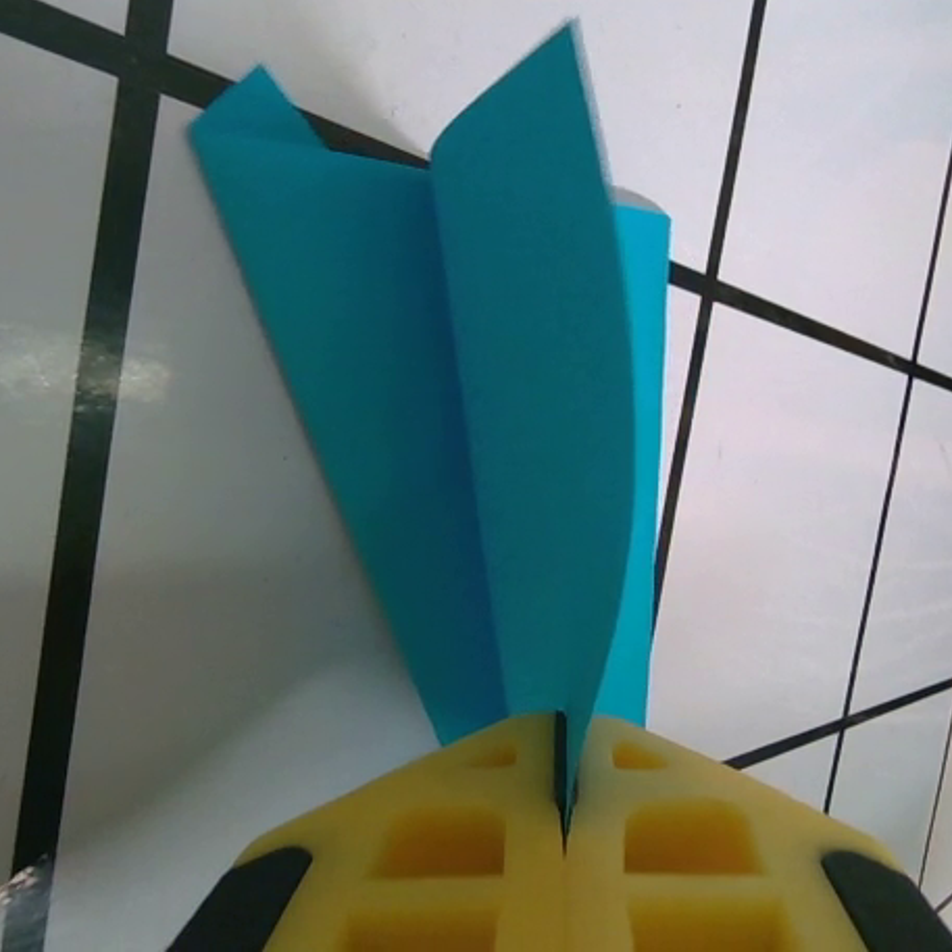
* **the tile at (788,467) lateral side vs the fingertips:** right
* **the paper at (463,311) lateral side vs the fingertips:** left
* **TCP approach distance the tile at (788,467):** 9.5 cm
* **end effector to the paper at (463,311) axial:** 2.1 cm
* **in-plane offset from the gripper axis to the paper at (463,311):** 1.2 cm left, 4.6 cm up
